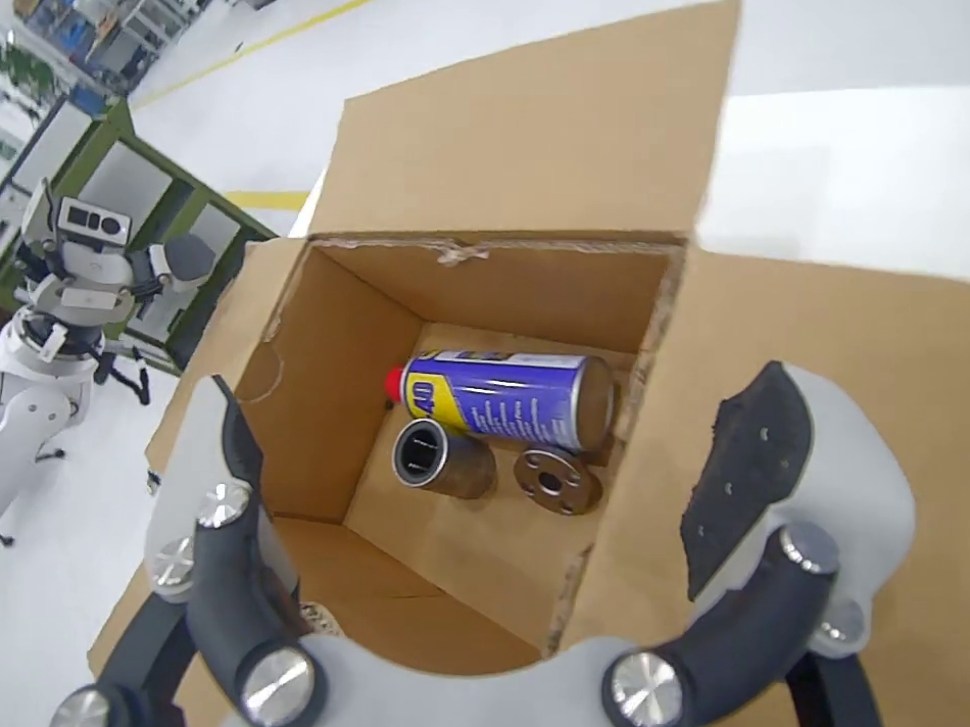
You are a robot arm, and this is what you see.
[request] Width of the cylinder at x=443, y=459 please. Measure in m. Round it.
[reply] About 0.05 meters.
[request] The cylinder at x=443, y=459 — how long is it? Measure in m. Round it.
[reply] About 0.08 meters.
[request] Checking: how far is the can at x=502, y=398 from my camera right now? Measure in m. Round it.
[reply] About 0.34 meters.
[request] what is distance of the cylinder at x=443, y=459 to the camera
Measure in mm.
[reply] About 346 millimeters.
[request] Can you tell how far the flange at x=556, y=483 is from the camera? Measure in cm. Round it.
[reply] About 35 centimeters.
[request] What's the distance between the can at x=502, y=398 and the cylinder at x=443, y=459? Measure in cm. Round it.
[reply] About 6 centimeters.
